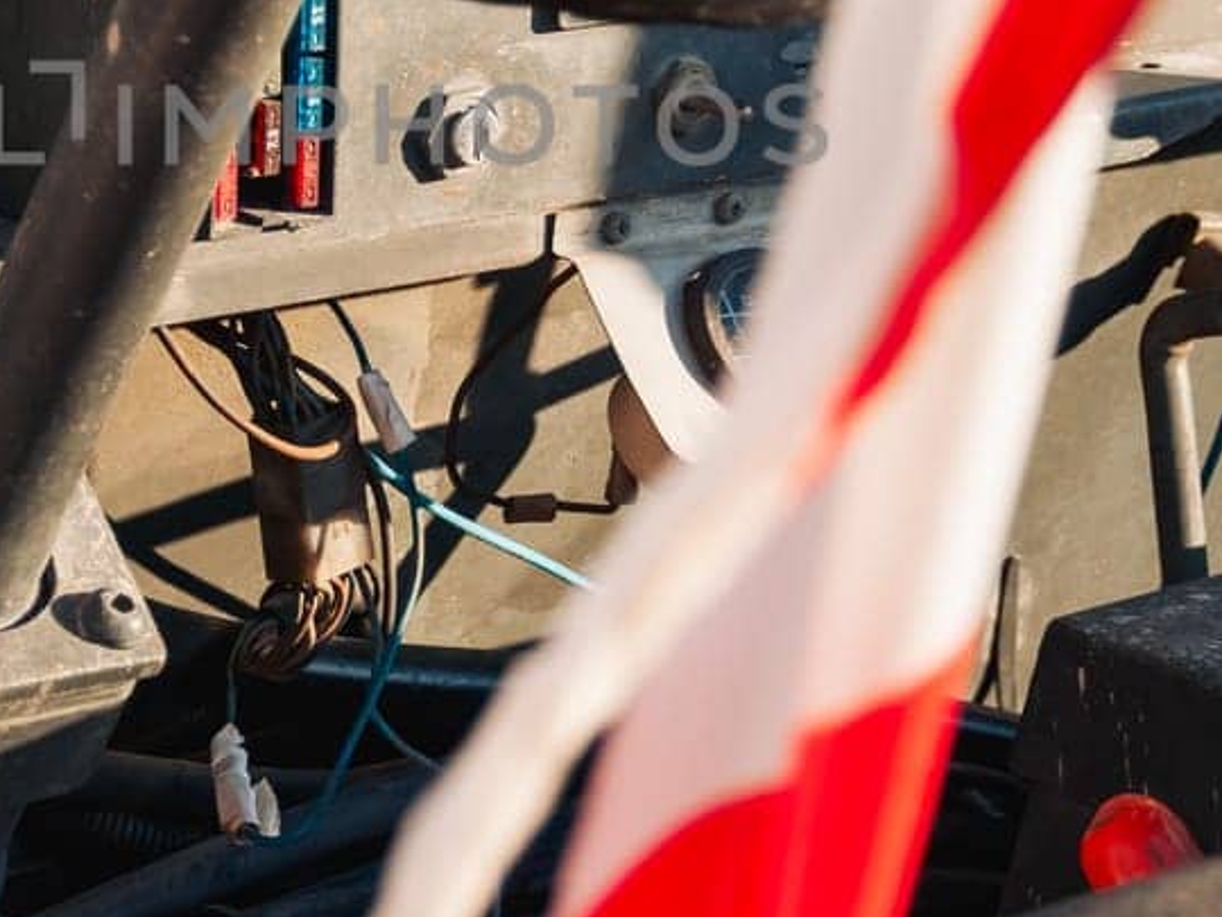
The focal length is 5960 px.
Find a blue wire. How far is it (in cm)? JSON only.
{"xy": [480, 528], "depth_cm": 193.8}
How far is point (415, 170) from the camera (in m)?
1.84
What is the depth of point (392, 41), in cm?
181.7
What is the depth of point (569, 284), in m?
1.94
